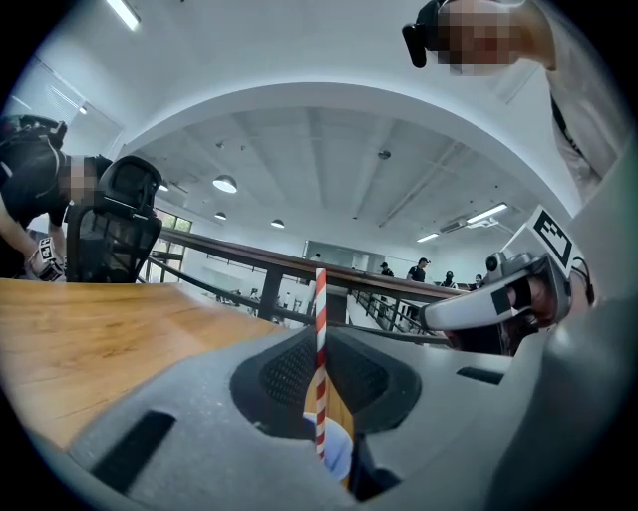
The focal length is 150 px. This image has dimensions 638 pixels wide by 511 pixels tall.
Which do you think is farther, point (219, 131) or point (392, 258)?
point (392, 258)

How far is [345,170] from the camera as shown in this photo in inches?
143.76

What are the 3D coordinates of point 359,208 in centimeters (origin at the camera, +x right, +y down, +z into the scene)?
(157.4, -182.1, 558.5)

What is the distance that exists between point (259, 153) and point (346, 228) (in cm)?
433.8

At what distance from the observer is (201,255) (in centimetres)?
660.6

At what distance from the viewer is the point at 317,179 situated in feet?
14.093

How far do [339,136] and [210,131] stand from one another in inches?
118.86

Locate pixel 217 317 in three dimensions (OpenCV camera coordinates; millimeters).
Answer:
(-310, 194, 392)

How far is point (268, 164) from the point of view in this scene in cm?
385.6

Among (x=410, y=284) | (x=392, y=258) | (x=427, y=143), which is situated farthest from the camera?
(x=392, y=258)

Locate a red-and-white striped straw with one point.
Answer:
[320,371]

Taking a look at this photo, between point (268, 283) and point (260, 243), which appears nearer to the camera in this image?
point (268, 283)

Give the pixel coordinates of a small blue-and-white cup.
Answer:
(337, 452)

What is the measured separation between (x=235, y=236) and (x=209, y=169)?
3.267 metres

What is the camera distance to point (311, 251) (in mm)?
6445

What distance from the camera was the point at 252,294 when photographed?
23.193 feet

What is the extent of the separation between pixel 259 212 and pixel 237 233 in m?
1.438

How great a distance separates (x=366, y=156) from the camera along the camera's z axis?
2.982 metres

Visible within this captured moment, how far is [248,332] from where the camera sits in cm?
36.8
